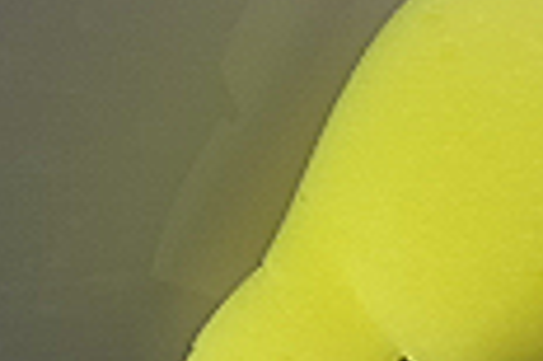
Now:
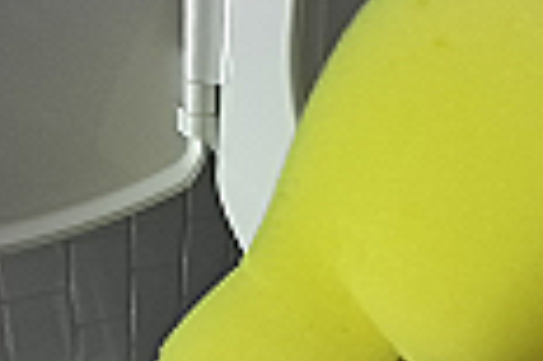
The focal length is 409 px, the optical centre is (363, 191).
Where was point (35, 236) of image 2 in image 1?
out of view
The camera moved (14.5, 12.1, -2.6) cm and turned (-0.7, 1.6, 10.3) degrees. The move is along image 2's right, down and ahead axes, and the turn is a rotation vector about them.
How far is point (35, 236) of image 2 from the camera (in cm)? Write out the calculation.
In image 1: out of view, so can't triangulate
Depth by eye ≈ 26.1 cm
